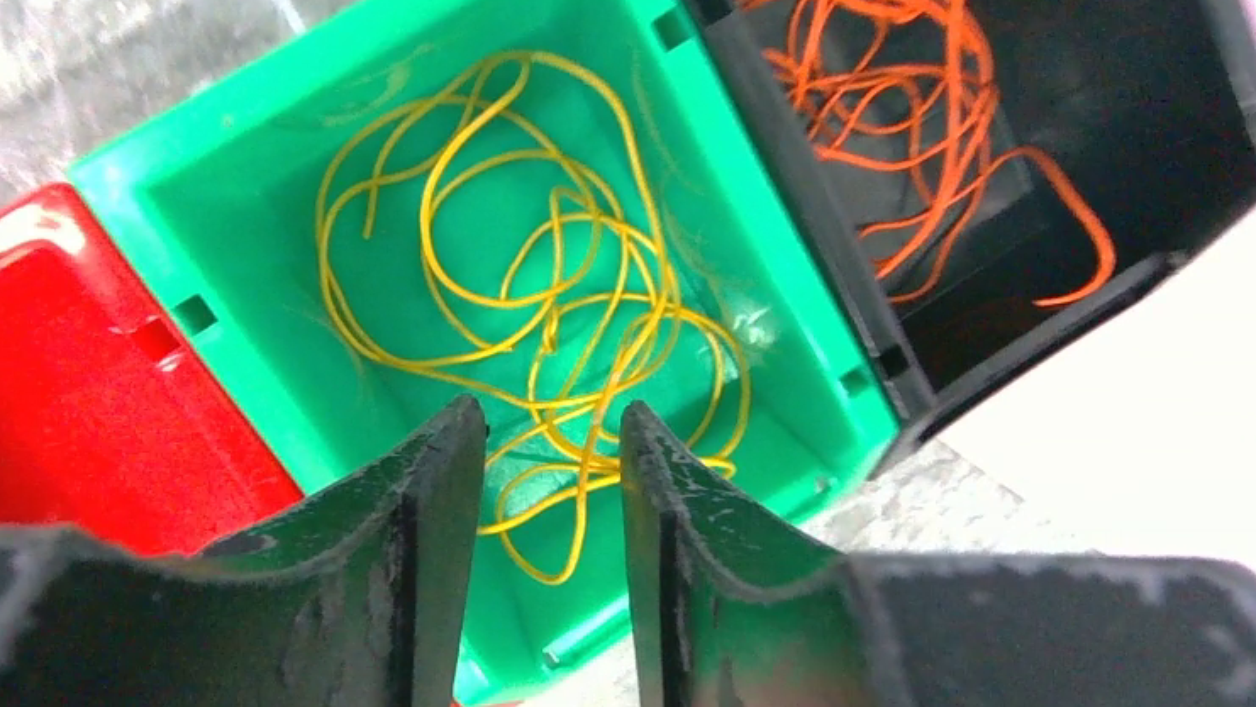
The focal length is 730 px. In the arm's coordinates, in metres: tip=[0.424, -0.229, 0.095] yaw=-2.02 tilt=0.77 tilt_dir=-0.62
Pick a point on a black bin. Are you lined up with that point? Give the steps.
Black bin: pixel (1187, 46)
Where the gripper would land if it went straight down: (520, 341)
Error right in the picture ≈ 0.158 m
Error up in the picture ≈ 0.083 m
Picture right, in the arm's axes = (cos(yaw), sin(yaw)) = (cos(-2.02), sin(-2.02)) = (-0.434, -0.901)
Picture up, in the arm's axes = (-sin(yaw), cos(yaw)) = (0.901, -0.434)
Move = error right · picture right + error up · picture up = 0.158 · (-0.434, -0.901) + 0.083 · (0.901, -0.434) = (0.006, -0.178) m
Target = tip + move = (0.424, -0.229) + (0.006, -0.178) = (0.430, -0.407) m
Distance to move = √(0.006² + (-0.178)²) = 0.178 m
Lined up (within 0.02 m)? 0.178 ≥ 0.02, so no
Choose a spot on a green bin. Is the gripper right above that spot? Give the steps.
Green bin: pixel (229, 165)
Where the gripper would land if it went straight down: (520, 341)
Error right in the picture ≈ -0.067 m
Error up in the picture ≈ 0.049 m
Picture right, in the arm's axes = (cos(yaw), sin(yaw)) = (cos(-2.02), sin(-2.02)) = (-0.434, -0.901)
Picture up, in the arm's axes = (-sin(yaw), cos(yaw)) = (0.901, -0.434)
Move = error right · picture right + error up · picture up = -0.067 · (-0.434, -0.901) + 0.049 · (0.901, -0.434) = (0.073, 0.039) m
Target = tip + move = (0.424, -0.229) + (0.073, 0.039) = (0.497, -0.190) m
Distance to move = √(0.073² + 0.039²) = 0.083 m
Lined up (within 0.02 m)? 0.083 ≥ 0.02, so no
